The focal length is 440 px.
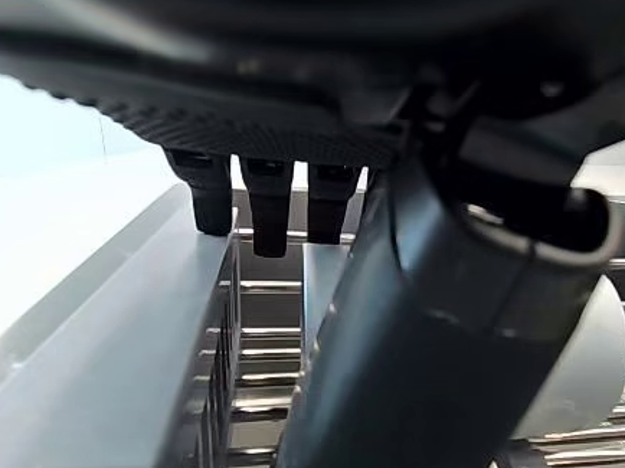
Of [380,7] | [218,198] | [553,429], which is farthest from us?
[553,429]

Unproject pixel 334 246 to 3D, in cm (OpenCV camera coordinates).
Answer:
(0.6, 0.4, 11.4)

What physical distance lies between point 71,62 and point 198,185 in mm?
44

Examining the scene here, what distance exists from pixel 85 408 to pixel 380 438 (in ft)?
0.141

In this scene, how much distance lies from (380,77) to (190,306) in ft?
0.172

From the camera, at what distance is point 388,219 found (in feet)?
0.209

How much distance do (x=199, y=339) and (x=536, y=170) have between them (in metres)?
0.059

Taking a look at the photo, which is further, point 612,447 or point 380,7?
point 612,447

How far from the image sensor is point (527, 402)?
0.061 meters

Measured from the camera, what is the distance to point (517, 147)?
0.060 meters

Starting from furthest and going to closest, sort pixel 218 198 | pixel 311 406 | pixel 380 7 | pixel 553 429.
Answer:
1. pixel 553 429
2. pixel 218 198
3. pixel 311 406
4. pixel 380 7

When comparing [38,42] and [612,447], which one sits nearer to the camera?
[38,42]

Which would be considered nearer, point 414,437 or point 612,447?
point 414,437

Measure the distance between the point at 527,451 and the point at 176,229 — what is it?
15.6 centimetres

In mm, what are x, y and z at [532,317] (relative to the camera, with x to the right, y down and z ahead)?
(29, 11, 56)

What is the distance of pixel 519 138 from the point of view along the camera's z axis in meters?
0.059

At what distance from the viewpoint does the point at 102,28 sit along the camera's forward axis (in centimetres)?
5.5

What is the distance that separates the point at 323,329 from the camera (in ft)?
0.237

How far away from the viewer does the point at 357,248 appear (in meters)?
0.069

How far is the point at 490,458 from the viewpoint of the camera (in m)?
0.065

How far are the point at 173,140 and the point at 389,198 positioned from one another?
0.042 metres

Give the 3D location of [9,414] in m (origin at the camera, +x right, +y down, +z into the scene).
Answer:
(-0.041, 0.025, 0.060)

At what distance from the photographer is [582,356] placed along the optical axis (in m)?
0.156
